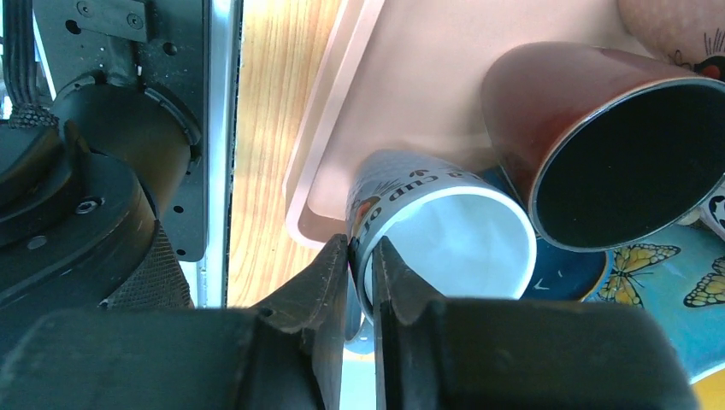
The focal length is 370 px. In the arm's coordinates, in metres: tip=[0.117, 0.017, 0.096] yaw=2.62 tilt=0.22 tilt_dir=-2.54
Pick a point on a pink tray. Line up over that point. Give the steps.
Pink tray: pixel (414, 50)
Where the gripper would land: (337, 154)
Offset right in the image: about 0.039 m
Offset up in the image: about 0.055 m
Image right, in the arm's axes = (cos(yaw), sin(yaw)) = (cos(2.62), sin(2.62)) = (-0.867, 0.498)
Image up, in the arm's axes = (-sin(yaw), cos(yaw)) = (-0.498, -0.867)
Move = offset right * image right + offset up * image up = 0.039 * (-0.867, 0.498) + 0.055 * (-0.498, -0.867) = (-0.061, -0.028) m
Target = tip + move = (0.117, 0.017) + (-0.061, -0.028) = (0.056, -0.011) m
Distance to move = sqrt((-0.061)^2 + (-0.028)^2) = 0.067 m
Lined up before moving (within 0.02 m)? 0.067 >= 0.02, so no
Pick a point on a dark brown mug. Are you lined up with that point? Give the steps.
Dark brown mug: pixel (645, 160)
Where the gripper would land: (337, 154)
Offset right in the image: about 0.119 m
Offset up in the image: about 0.029 m
Image right, in the arm's axes = (cos(yaw), sin(yaw)) = (cos(2.62), sin(2.62)) = (-0.867, 0.498)
Image up, in the arm's axes = (-sin(yaw), cos(yaw)) = (-0.498, -0.867)
Move = offset right * image right + offset up * image up = 0.119 * (-0.867, 0.498) + 0.029 * (-0.498, -0.867) = (-0.118, 0.034) m
Target = tip + move = (0.117, 0.017) + (-0.118, 0.034) = (-0.001, 0.051) m
Distance to move = sqrt((-0.118)^2 + 0.034^2) = 0.123 m
Lined up (within 0.02 m)? 0.123 >= 0.02, so no
